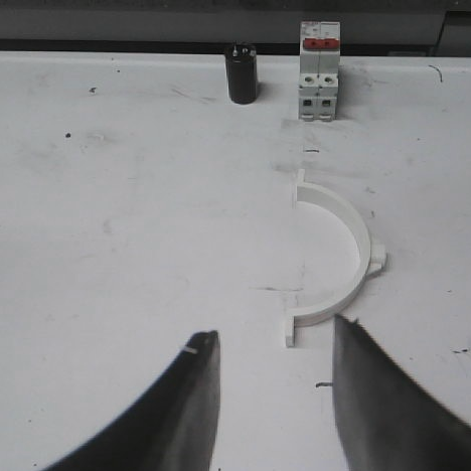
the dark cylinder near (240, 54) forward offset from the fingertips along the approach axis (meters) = 0.386
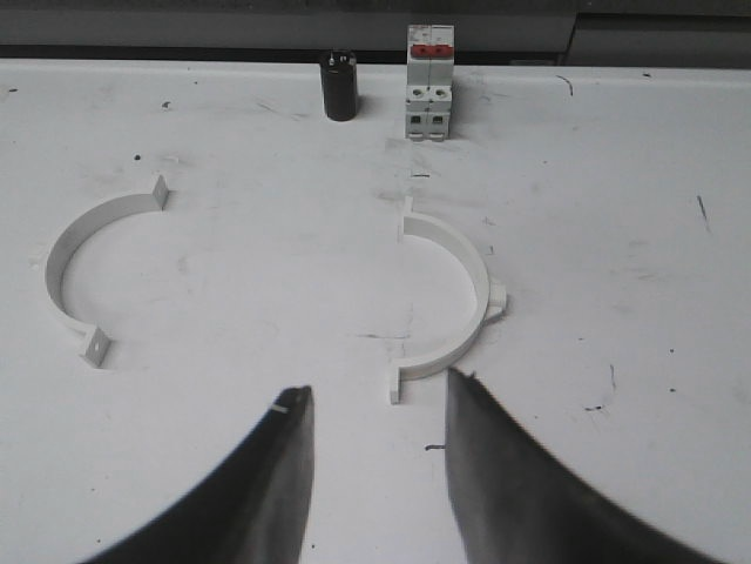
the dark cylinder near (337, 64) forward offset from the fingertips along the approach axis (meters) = 0.386
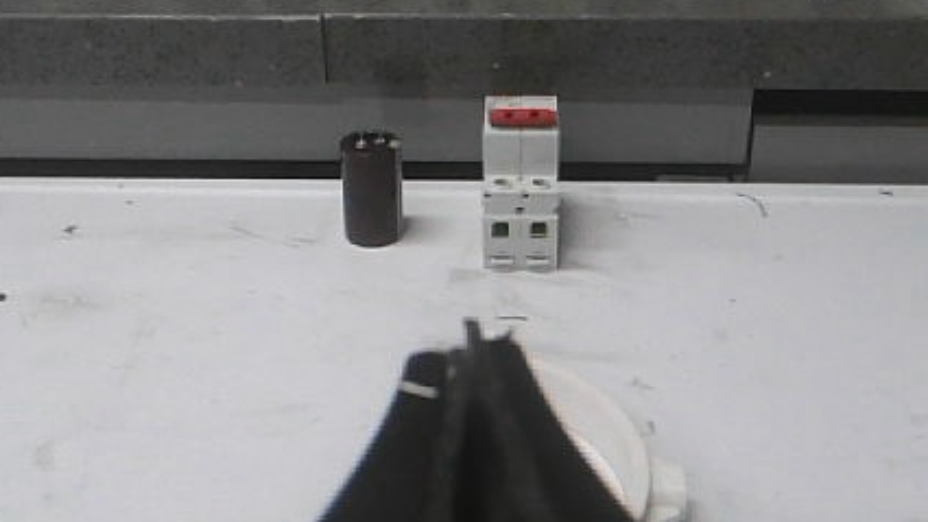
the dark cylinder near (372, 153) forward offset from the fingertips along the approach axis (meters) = 0.377
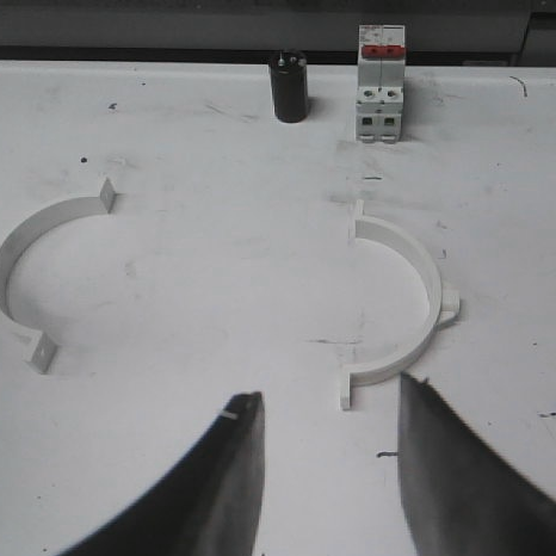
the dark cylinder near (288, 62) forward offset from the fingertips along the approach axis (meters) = 0.388
